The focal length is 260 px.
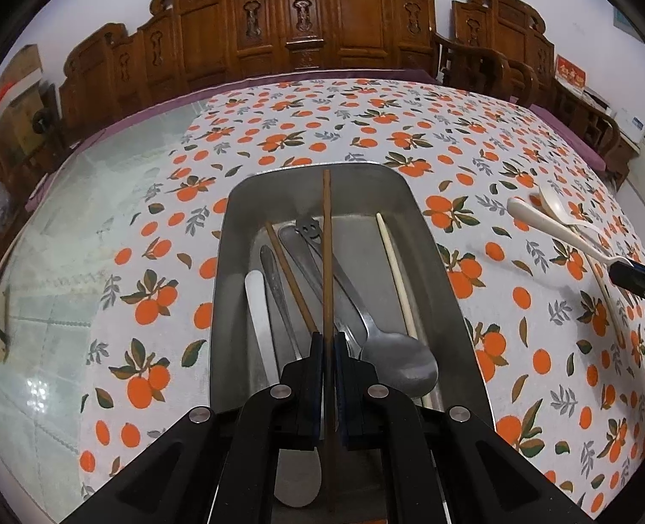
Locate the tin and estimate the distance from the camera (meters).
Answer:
[422, 269], 0.157 meters

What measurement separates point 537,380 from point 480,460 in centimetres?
15.7

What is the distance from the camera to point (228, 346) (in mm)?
130

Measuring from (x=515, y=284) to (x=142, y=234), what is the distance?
1.191ft

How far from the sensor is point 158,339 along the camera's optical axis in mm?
165

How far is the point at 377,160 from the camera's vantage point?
27.5 centimetres

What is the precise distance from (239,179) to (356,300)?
7.34 inches

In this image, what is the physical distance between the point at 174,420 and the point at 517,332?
0.838 ft

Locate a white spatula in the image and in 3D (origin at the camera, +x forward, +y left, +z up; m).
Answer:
(261, 318), at (0.164, 0.040, -0.036)

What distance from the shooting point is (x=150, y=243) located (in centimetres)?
22.2

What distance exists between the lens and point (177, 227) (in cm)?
23.0

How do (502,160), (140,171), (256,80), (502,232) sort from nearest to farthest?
(502,232), (502,160), (140,171), (256,80)

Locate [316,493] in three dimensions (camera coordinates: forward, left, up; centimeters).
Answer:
(9.4, 0.4, -11.7)

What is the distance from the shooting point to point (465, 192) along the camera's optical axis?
0.242 m

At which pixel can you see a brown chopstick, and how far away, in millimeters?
(327,250), 153 millimeters

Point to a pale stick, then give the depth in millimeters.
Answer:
[399, 279], 180 millimeters

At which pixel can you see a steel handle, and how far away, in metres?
[278, 292], 0.180 metres

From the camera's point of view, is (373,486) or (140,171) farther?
(140,171)

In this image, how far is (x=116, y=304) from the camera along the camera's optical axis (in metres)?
0.183

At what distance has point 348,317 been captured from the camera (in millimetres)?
168

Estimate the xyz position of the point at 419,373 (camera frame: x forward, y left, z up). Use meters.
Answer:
(0.119, -0.050, -0.057)

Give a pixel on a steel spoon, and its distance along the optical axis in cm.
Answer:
[397, 360], 12.6 cm

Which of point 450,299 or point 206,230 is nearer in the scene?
point 450,299
